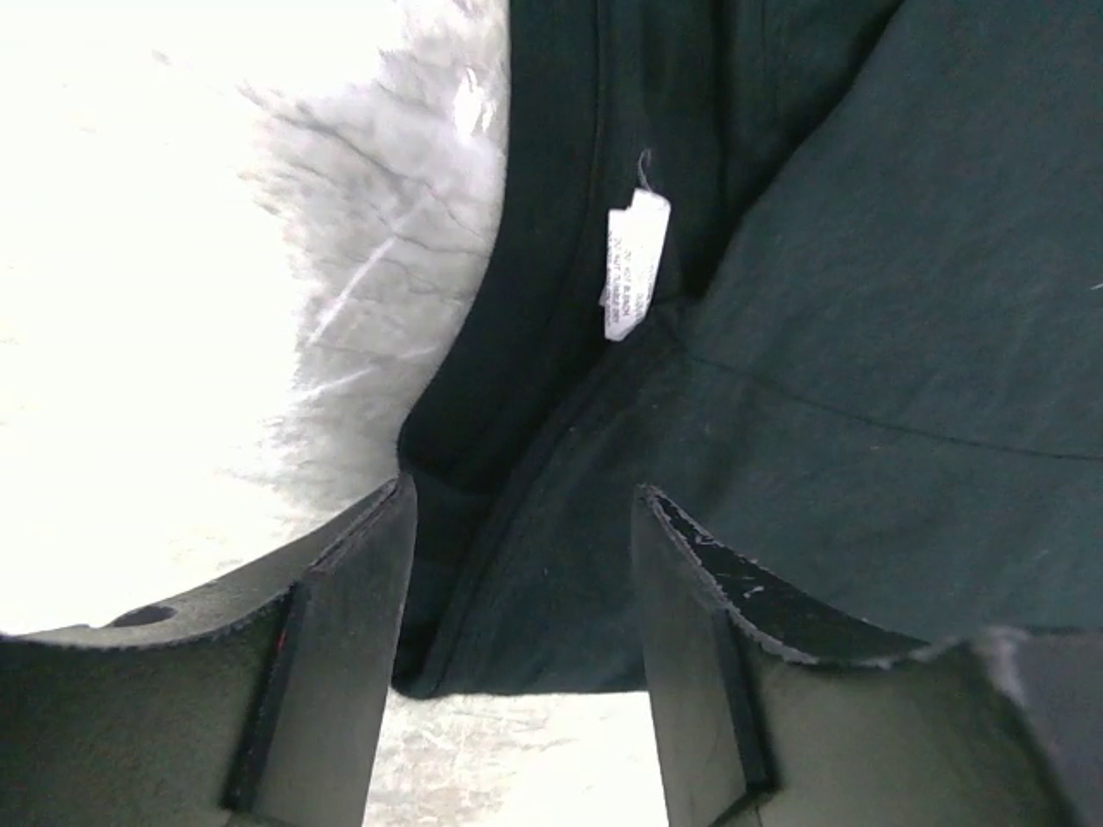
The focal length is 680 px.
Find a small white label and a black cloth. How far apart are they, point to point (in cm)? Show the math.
Small white label: pixel (638, 228), depth ≈ 14.4 cm
Black cloth: pixel (859, 374), depth ≈ 17.8 cm
Gap in the image plane ≈ 7.0 cm
Depth gap = 17.8 − 14.4 = 3.4 cm
Total distance = √(gap in the image plane² + depth gap²) = √(7.0² + 3.4²) = 7.8 cm
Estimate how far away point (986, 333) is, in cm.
18.3
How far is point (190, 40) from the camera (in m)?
0.127
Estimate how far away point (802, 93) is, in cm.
14.7
